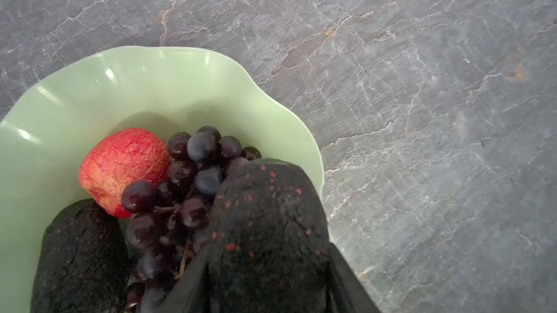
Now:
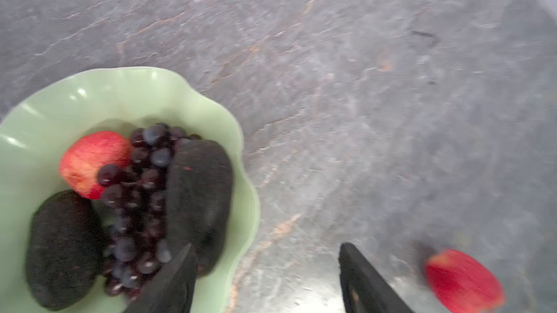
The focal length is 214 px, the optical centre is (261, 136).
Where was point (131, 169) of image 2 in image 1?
[167, 188]
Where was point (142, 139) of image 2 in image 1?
[183, 151]
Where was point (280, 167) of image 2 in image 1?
[352, 198]
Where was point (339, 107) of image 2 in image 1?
[441, 125]
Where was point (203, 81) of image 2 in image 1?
[261, 70]
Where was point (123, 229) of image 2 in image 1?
[151, 271]
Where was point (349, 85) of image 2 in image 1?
[459, 96]
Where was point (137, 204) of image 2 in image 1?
[173, 240]
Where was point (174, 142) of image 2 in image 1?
[226, 162]
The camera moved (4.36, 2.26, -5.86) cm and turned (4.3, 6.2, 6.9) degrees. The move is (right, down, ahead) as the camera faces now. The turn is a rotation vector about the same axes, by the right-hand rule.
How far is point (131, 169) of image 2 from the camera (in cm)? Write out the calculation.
Same point in image 1: (167, 188)
Lens distortion: small
Corrected for the turn = (167, 188) rotated by (-4.3, -6.2, -6.9) degrees = (144, 222)
Parallax in y = 222 - 169 = 53 px
Pixels from centre = 222 - 136 = 86 px
Depth = (focal length * move down - pixels from centre * move ahead) / parallax = (214 * 2.26 - 86 * (-5.86)) / 53 = (483.64 - (-503.96)) / 53 = 987.6 / 53 = 18.6 cm
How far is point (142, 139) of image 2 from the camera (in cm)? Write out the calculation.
Same point in image 1: (183, 151)
Lens distortion: small
Corrected for the turn = (183, 151) rotated by (-4.3, -6.2, -6.9) degrees = (158, 180)
Parallax in y = 180 - 139 = 41 px
Pixels from centre = 180 - 136 = 44 px
Depth = (focal length * move down - pixels from centre * move ahead) / parallax = (214 * 2.26 - 44 * (-5.86)) / 41 = (483.64 - (-257.84)) / 41 = 741.48 / 41 = 18.1 cm
